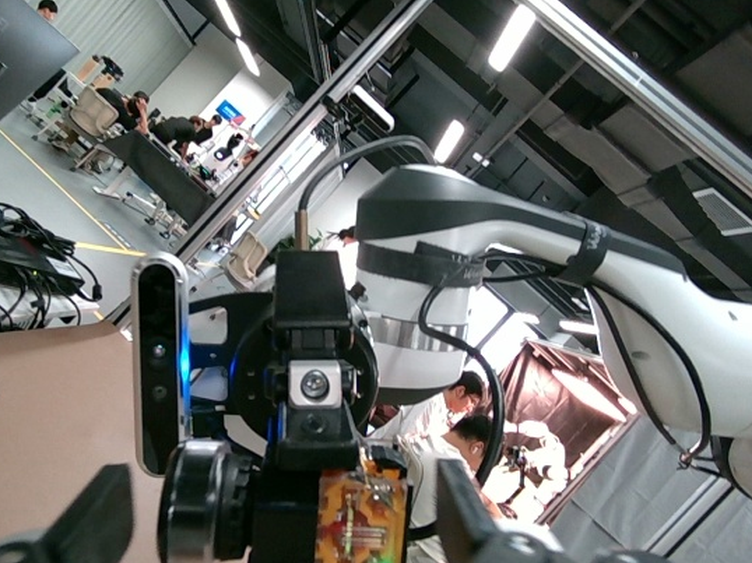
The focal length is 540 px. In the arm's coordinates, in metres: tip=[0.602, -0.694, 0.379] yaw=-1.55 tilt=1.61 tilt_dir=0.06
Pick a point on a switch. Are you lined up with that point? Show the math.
Switch: pixel (359, 538)
Where the gripper would land, going straight down: (287, 474)
Offset right in the picture ≈ 0.029 m
Offset up in the picture ≈ -0.001 m
Picture right, in the arm's axes = (cos(yaw), sin(yaw)) = (cos(-1.55), sin(-1.55)) = (0.021, -1.000)
Picture up, in the arm's axes = (-sin(yaw), cos(yaw)) = (1.000, 0.021)
Move = offset right · picture right + offset up · picture up = 0.029 · (0.021, -1.000) + (-0.001) · (1.000, 0.021) = (0.000, -0.029) m
Target = tip + move = (0.602, -0.694) + (0.000, -0.029) = (0.602, -0.723) m
Length of the move = √(0.000² + (-0.029)²) = 0.029 m
Lined up (within 0.02 m)? 0.029 ≥ 0.02, so no
